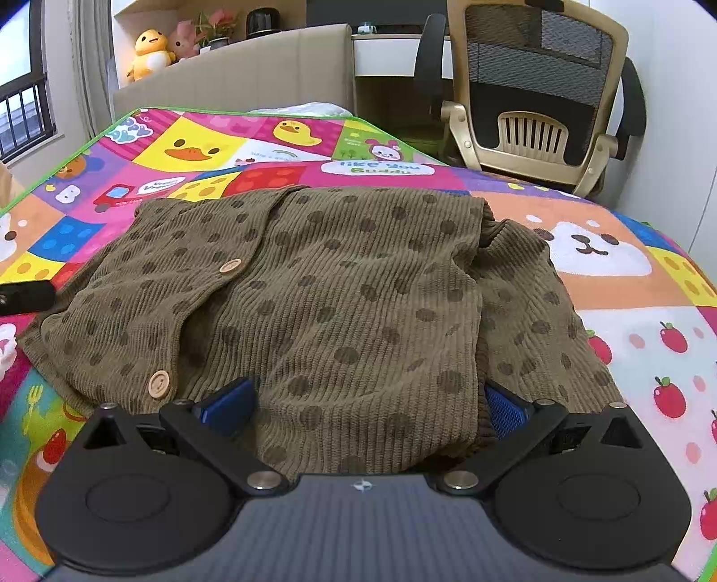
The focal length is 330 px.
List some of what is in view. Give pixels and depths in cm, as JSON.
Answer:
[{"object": "olive-brown ribbed cardigan", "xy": [341, 287], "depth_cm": 14.7}]

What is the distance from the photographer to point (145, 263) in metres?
0.179

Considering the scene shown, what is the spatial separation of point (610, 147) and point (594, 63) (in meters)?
0.229

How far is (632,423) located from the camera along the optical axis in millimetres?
64

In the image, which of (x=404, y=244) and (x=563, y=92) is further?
(x=563, y=92)

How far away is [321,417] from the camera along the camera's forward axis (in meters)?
0.106

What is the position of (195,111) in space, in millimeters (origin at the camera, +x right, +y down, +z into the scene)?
(-391, -445, 610)

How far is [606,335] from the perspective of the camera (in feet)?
0.581

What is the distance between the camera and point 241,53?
3.223ft

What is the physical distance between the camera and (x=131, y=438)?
0.208 ft

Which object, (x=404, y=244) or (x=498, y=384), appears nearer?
(x=498, y=384)

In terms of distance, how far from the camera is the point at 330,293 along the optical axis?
0.479 ft

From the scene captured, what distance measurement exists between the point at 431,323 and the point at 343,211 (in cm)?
8.9

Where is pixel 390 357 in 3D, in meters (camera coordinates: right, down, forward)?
(0.011, 0.021, 0.126)

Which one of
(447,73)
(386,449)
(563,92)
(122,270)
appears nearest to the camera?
(386,449)

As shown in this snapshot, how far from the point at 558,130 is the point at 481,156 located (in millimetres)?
232

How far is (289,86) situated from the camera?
1038mm

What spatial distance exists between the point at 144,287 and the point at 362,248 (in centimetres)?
12.4
